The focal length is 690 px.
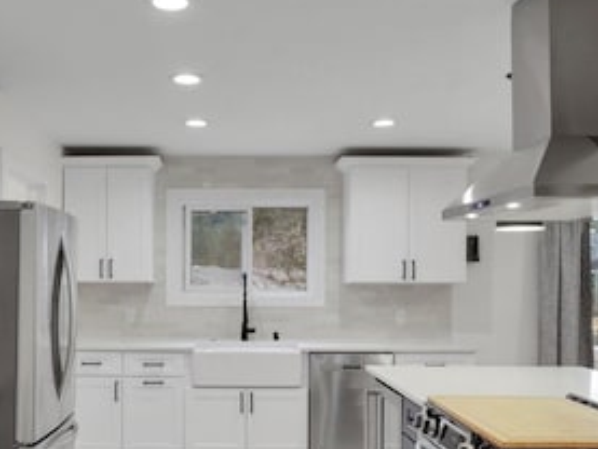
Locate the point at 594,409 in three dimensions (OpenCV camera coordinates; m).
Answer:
(1.07, 0.68, 2.64)

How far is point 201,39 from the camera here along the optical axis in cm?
288

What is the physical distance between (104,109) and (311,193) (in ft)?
7.06

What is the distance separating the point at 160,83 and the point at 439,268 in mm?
2800

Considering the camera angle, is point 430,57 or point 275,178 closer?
point 430,57

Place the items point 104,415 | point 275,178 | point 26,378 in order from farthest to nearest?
point 275,178
point 104,415
point 26,378

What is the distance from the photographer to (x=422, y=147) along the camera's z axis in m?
5.46

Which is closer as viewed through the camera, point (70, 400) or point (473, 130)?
point (70, 400)

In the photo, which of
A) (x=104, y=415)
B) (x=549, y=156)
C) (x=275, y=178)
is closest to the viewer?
(x=549, y=156)

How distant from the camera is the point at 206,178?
5.65 m

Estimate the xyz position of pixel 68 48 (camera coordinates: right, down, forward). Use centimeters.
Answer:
(-100, -75, 292)

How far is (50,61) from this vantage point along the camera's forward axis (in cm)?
310

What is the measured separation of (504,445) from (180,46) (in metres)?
1.99

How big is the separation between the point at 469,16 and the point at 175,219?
3397 millimetres

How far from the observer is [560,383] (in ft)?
10.9

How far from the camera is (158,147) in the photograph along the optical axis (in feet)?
17.3

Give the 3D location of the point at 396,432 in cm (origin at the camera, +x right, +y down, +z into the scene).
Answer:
(45, 100, 334)

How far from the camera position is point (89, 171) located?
17.0ft

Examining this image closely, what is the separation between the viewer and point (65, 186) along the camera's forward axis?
203 inches

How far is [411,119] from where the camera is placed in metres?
4.48

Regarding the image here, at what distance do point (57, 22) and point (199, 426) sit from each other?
3.19 m

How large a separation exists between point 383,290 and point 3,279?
11.5 ft
